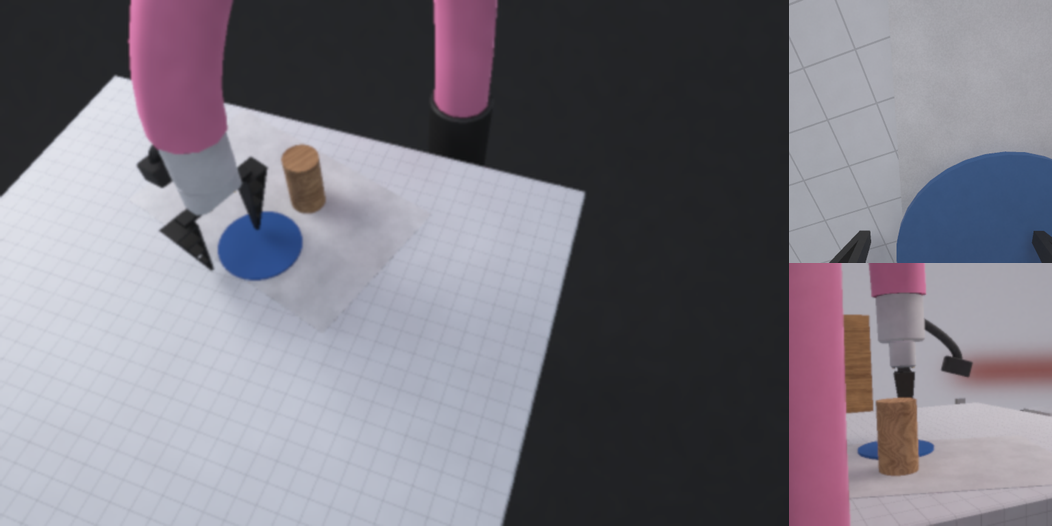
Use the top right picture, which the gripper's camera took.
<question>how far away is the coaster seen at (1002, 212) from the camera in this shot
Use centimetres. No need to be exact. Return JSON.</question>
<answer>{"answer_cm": 10}</answer>
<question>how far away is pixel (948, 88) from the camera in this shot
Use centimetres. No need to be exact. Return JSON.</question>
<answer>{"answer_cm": 9}</answer>
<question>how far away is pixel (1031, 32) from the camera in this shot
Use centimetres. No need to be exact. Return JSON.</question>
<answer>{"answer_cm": 9}</answer>
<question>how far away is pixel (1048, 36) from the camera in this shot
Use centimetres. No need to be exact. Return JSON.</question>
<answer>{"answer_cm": 9}</answer>
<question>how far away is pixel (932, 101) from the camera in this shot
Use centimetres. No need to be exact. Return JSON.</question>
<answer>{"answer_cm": 10}</answer>
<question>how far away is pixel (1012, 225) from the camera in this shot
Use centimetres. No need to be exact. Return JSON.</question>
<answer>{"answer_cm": 11}</answer>
